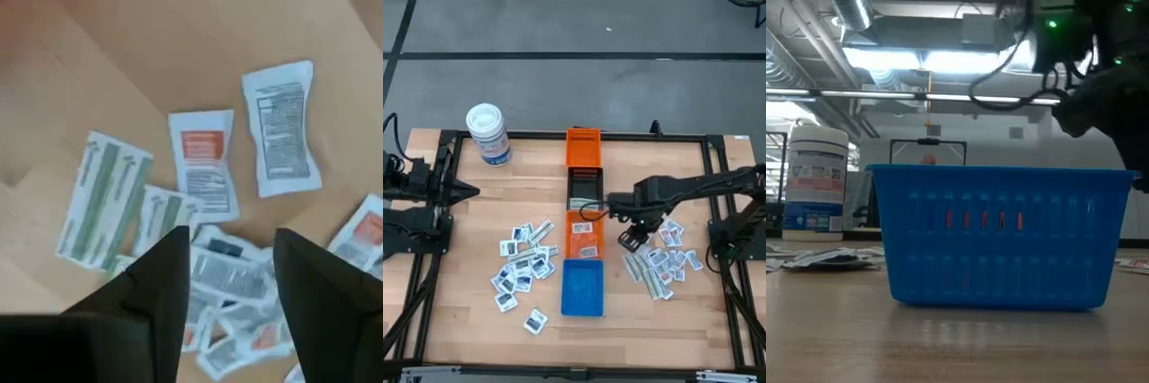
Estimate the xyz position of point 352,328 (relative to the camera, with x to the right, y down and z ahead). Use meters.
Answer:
(0.032, 0.027, 0.067)

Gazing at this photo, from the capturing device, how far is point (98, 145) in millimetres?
176

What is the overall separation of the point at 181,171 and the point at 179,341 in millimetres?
104

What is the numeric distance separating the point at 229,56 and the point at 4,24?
10.1 cm

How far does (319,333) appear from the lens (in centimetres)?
8.2

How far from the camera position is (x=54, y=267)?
0.707 feet

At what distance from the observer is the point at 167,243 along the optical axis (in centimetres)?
9.4

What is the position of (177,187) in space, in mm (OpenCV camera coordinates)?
(-7, -2, 183)

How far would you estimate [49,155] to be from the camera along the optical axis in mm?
182

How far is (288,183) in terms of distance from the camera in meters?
0.176

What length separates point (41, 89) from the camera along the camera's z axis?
0.546 feet

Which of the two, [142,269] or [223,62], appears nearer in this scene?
[142,269]

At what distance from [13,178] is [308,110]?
157 mm

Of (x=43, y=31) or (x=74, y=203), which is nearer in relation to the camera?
(x=43, y=31)

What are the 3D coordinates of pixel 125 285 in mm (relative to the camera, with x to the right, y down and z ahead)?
(-13, 19, 70)

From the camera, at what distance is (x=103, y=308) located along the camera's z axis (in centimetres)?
6.1

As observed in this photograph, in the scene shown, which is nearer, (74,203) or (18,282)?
(74,203)

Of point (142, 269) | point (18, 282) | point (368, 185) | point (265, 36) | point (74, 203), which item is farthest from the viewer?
point (18, 282)

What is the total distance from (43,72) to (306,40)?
120 mm

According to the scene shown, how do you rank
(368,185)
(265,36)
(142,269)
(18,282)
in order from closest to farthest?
(142,269)
(265,36)
(368,185)
(18,282)

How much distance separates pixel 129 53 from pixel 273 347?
200 mm

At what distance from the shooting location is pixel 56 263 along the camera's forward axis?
21.4cm

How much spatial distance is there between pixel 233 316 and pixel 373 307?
17.1cm
